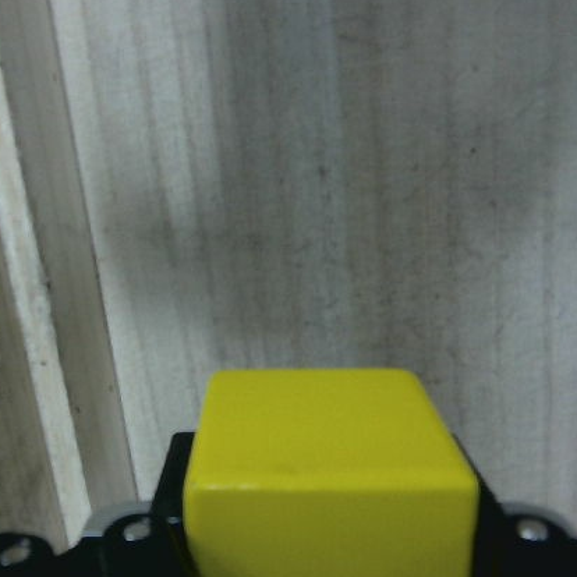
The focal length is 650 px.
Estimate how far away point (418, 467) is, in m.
0.113
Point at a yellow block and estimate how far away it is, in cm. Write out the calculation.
Location: (332, 482)
Opposite edges: (186, 481), (477, 481)
Size in the image = 477 - 186 = 291 px
Physical size: about 5.0 cm
Depth = focal length * physical size / size in the image = 650 * 5.0 / 291 = 11.2 cm
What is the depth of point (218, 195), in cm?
18.8
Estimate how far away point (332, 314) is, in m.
0.198
